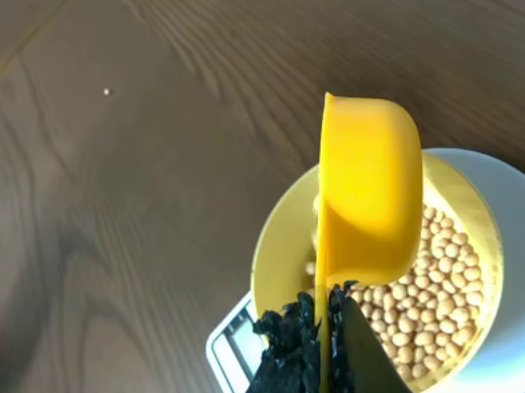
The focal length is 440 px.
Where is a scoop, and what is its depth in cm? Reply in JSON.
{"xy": [372, 181], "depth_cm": 12.8}
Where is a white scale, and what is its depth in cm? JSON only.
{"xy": [517, 370], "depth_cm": 19.0}
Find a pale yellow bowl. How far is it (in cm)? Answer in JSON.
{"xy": [285, 249], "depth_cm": 23.7}
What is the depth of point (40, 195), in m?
0.507
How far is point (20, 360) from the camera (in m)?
0.401
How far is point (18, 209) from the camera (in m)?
0.518
